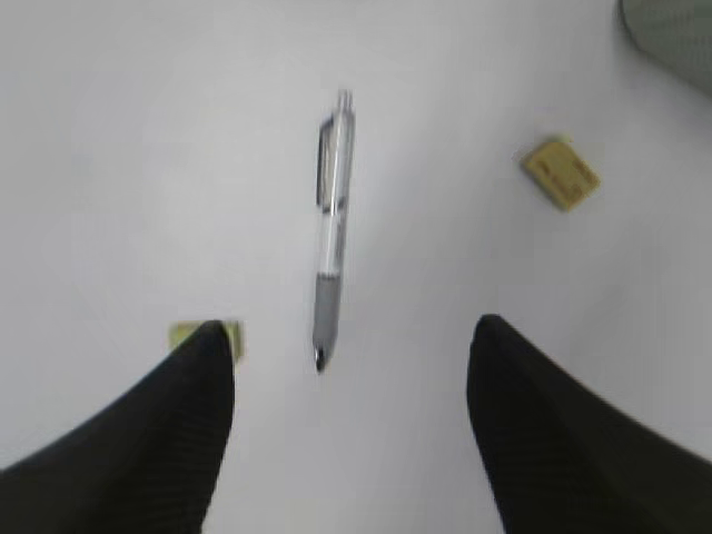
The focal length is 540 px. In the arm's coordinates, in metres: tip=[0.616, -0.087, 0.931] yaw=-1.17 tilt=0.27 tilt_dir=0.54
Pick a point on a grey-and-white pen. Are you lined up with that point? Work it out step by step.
Grey-and-white pen: pixel (337, 130)
Spot straight below the gripper: (357, 248)
Error right in the image ~ -0.009 m
Error up in the image ~ 0.057 m
Image right, in the arm's axes = (cos(yaw), sin(yaw)) = (cos(-1.17), sin(-1.17)) = (0.390, -0.921)
Image up, in the arm's axes = (-sin(yaw), cos(yaw)) = (0.921, 0.390)
Move = error right * image right + error up * image up = -0.009 * (0.390, -0.921) + 0.057 * (0.921, 0.390) = (0.049, 0.031) m
New position = tip + move = (0.616, -0.087) + (0.049, 0.031) = (0.665, -0.056) m
Length of the move = sqrt(0.049**2 + 0.031**2) = 0.058 m
Lined up (within 0.02 m)? 0.058 >= 0.02, so no
